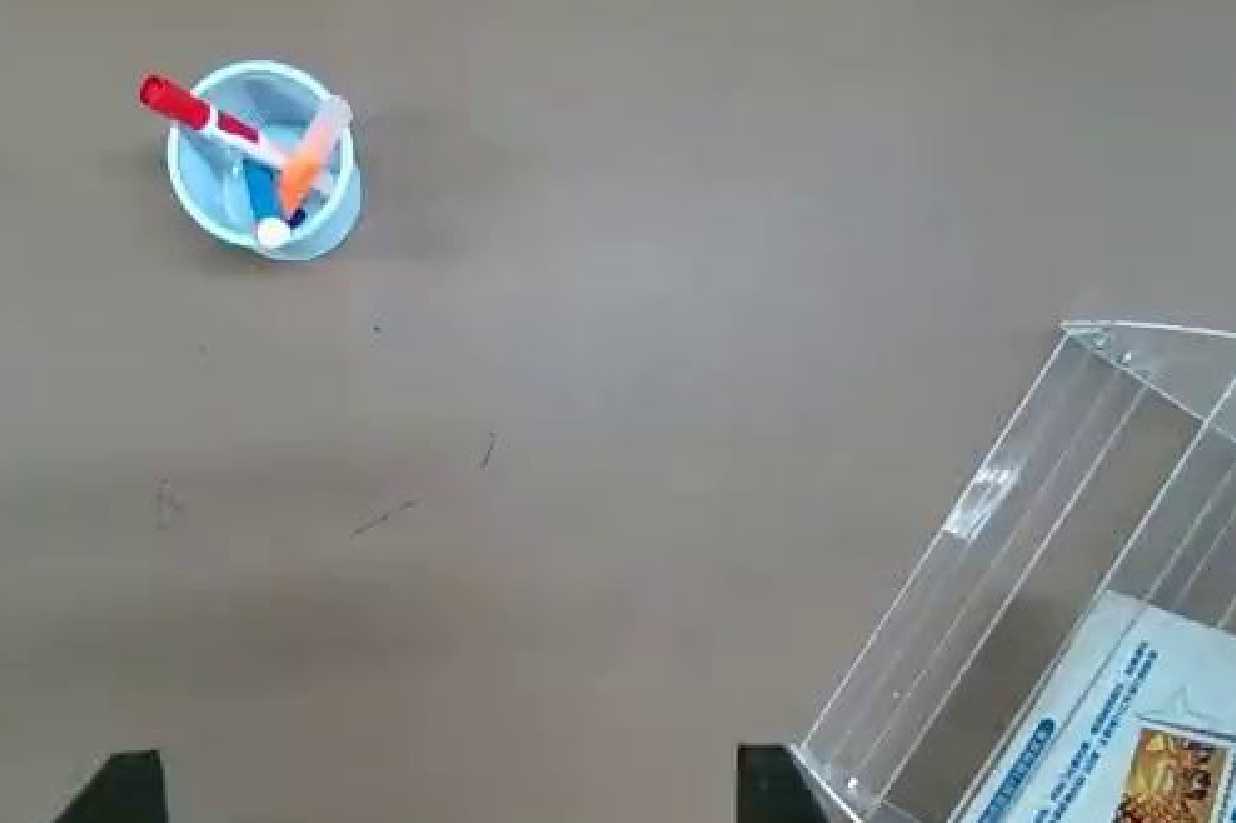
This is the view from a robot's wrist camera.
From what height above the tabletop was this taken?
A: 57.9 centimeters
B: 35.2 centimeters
A
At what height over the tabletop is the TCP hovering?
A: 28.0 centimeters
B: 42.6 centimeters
B
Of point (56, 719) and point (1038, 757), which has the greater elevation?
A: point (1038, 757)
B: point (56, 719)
A
